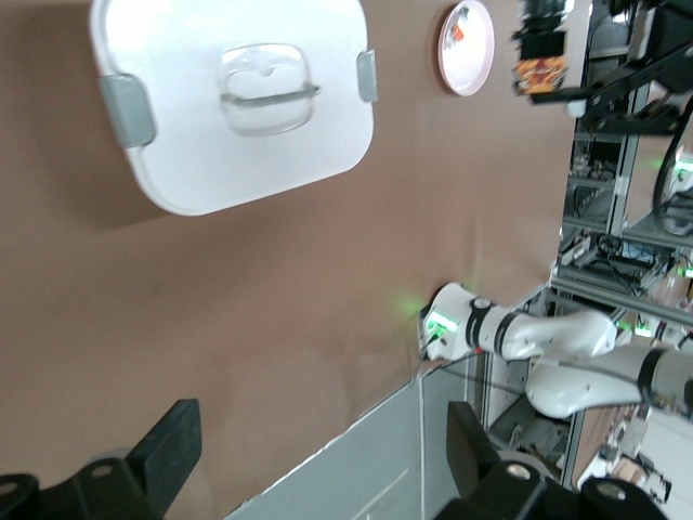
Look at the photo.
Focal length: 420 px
the box located at [217, 163] depth estimate = 46.4 cm.
farther from camera (the spot at pixel [640, 59] vs the spot at pixel [495, 289]) = The spot at pixel [495, 289].
nearer the camera, the spot at pixel [57, 225] or the spot at pixel [337, 426] = The spot at pixel [57, 225].
depth of the spot at pixel [46, 363] = 54.8 cm.
the spot at pixel [242, 108] camera distance = 46.4 cm.
the spot at pixel [371, 85] depth value = 56.8 cm.
